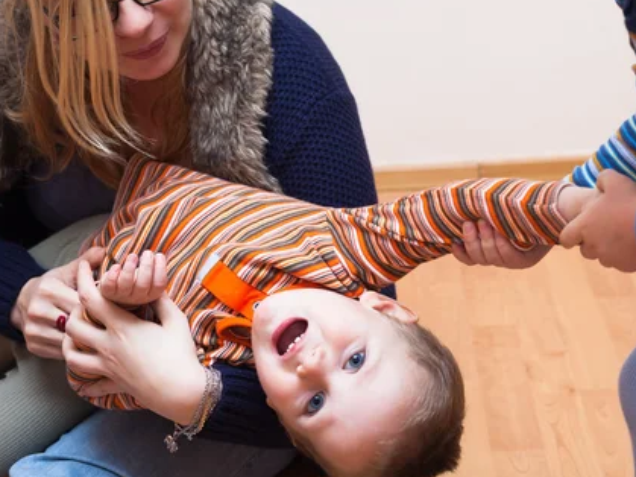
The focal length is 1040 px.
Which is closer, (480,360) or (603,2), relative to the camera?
(480,360)

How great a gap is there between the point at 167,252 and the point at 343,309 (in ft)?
0.93

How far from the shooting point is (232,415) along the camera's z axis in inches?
54.2

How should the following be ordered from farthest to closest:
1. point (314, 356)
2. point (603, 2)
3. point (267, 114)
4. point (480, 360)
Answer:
point (603, 2) > point (480, 360) > point (267, 114) > point (314, 356)

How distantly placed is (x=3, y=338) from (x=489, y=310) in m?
0.98

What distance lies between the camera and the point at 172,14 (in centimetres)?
142

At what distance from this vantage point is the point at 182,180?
1501mm

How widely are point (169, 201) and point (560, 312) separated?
996 mm

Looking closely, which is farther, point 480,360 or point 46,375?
point 480,360

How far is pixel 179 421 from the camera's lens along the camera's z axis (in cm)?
136

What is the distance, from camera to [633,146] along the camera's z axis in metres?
1.20

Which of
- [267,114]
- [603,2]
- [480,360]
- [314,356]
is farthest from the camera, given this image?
[603,2]

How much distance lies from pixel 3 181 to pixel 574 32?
151 centimetres

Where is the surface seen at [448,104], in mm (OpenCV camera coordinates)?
(336, -346, 2668)

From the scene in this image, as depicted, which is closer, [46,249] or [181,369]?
[181,369]

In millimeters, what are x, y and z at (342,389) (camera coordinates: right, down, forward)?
(29, 180, 1251)

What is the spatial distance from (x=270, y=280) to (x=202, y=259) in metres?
0.10

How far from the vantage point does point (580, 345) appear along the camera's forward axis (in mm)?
2013

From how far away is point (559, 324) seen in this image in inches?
82.2

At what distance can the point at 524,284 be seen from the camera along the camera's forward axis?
2246 millimetres

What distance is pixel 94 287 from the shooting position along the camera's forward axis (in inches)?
54.3

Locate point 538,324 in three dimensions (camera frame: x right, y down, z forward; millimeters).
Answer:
(445, 173, 2097)

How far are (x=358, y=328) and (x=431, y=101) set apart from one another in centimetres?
149
